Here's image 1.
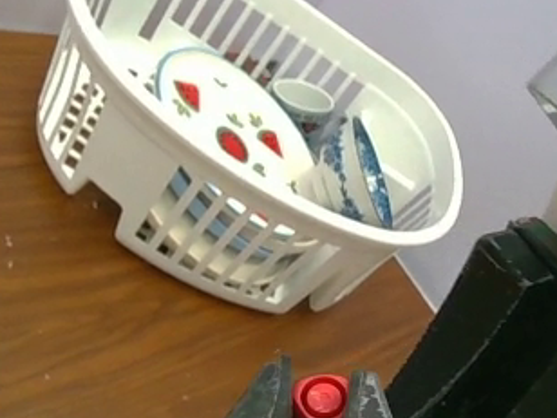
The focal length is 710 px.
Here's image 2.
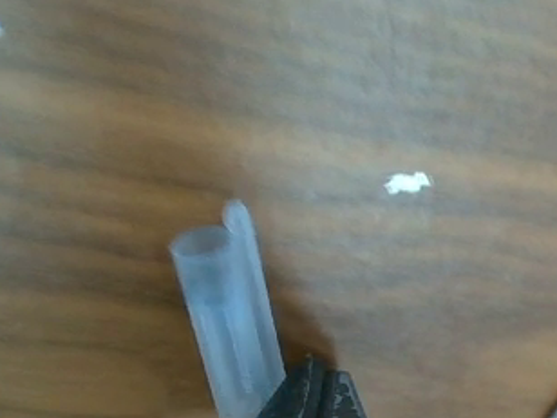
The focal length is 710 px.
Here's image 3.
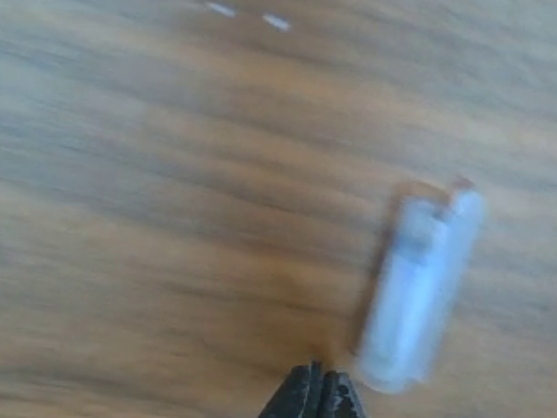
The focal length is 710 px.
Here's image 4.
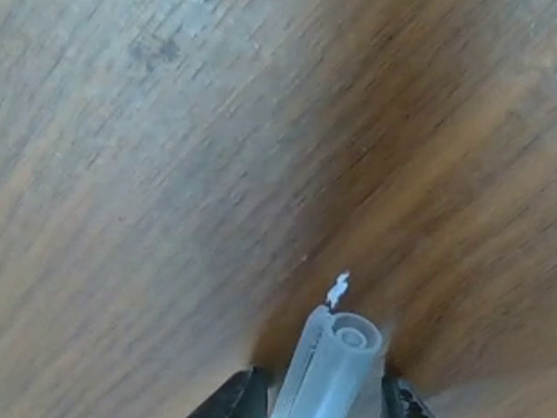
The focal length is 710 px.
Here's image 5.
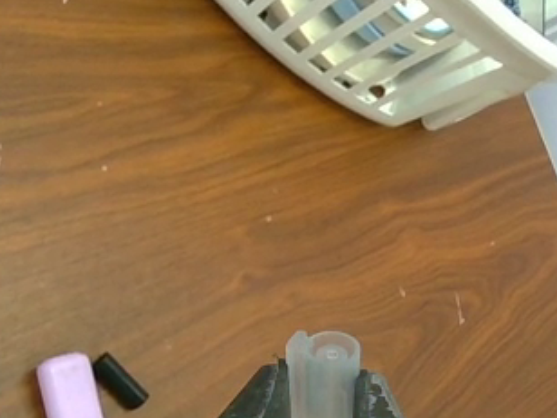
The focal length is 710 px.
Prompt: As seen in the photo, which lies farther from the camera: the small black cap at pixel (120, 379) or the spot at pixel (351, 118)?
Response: The farther one is the spot at pixel (351, 118).

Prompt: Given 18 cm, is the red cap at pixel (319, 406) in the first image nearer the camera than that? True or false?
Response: True.

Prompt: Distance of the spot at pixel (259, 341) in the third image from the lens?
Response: Depth: 15.1 cm.

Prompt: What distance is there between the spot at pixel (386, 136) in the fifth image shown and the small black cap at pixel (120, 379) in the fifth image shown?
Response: The distance is about 28.6 cm.

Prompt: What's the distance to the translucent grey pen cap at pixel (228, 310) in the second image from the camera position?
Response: 13.2 cm.

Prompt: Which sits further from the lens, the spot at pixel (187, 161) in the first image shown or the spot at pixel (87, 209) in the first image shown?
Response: My answer is the spot at pixel (87, 209) in the first image shown.

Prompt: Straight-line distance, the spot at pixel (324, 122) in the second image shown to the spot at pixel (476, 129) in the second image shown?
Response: I'd say 3.0 cm.

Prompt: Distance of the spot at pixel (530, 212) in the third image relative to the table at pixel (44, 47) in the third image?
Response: My estimate is 9.7 cm.

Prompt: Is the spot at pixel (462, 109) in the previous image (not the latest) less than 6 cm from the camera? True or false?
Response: False.

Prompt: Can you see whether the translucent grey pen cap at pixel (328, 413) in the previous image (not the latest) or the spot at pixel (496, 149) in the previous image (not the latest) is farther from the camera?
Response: I think the translucent grey pen cap at pixel (328, 413) in the previous image (not the latest).

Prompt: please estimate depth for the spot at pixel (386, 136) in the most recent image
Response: Somewhere near 54.0 cm.

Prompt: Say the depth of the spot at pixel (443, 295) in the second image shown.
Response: It's about 14.7 cm away.

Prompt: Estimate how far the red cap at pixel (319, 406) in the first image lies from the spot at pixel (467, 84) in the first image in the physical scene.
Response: Roughly 76.2 cm in a straight line.

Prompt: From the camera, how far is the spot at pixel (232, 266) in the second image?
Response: The depth is 13.0 cm.

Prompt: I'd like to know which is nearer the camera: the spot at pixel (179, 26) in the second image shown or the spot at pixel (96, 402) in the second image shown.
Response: It's the spot at pixel (179, 26) in the second image shown.

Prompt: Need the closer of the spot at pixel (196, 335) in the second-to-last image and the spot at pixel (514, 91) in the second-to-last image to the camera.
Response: The spot at pixel (514, 91) in the second-to-last image is the nearer one.

